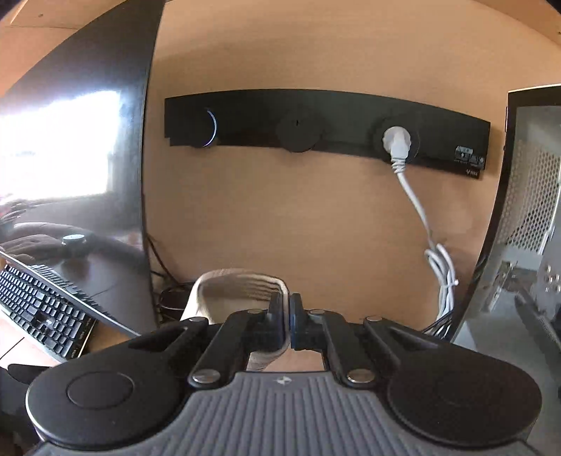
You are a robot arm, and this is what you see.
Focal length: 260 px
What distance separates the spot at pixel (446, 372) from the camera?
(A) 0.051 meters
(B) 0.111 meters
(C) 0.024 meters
A
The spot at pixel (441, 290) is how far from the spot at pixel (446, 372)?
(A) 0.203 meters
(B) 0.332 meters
B
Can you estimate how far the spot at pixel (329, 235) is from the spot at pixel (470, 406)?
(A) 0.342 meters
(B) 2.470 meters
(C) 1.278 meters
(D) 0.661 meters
A
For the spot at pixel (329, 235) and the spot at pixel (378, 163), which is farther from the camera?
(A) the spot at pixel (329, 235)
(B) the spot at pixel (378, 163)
A
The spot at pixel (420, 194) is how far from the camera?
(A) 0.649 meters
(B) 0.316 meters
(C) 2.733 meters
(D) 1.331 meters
B
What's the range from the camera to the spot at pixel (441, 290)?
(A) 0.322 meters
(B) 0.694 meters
A
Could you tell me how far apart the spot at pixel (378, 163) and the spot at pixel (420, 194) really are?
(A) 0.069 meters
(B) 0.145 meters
A
